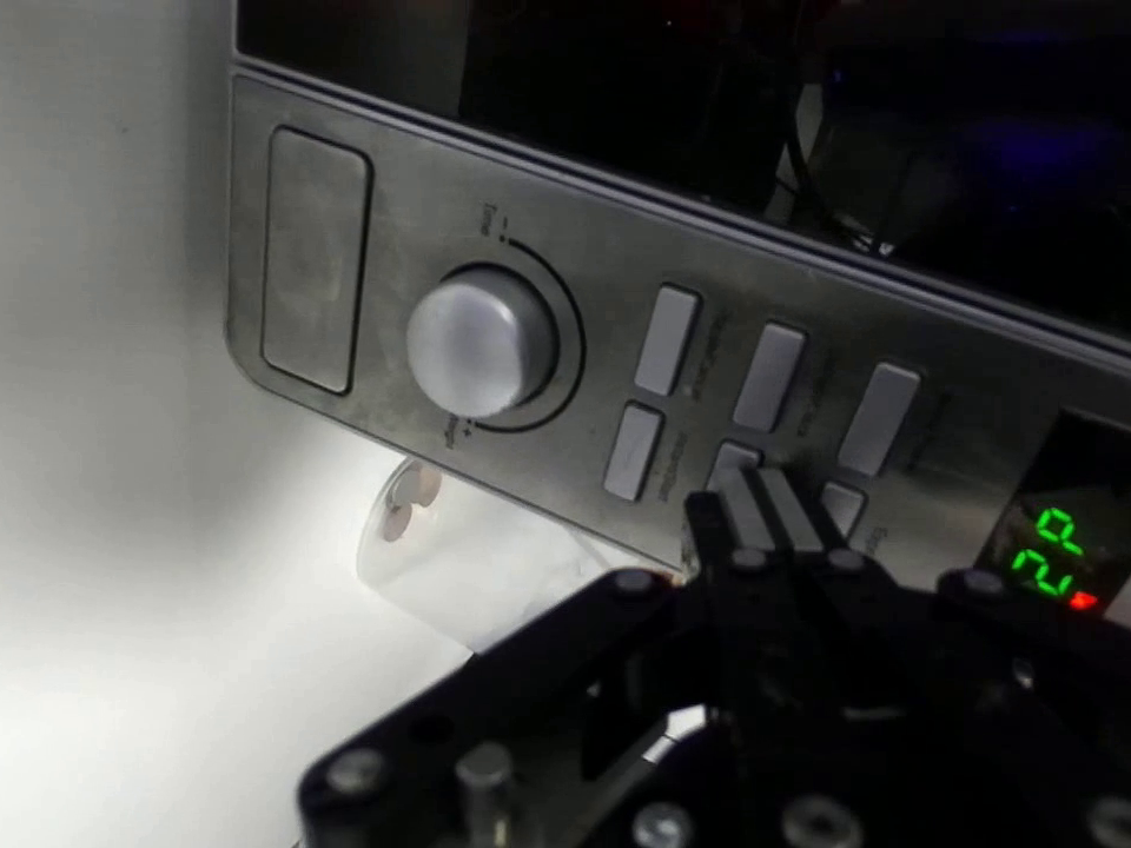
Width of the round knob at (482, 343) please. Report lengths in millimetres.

~35 mm

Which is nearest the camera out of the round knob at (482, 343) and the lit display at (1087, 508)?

the lit display

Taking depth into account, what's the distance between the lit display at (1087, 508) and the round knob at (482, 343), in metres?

~0.124 m

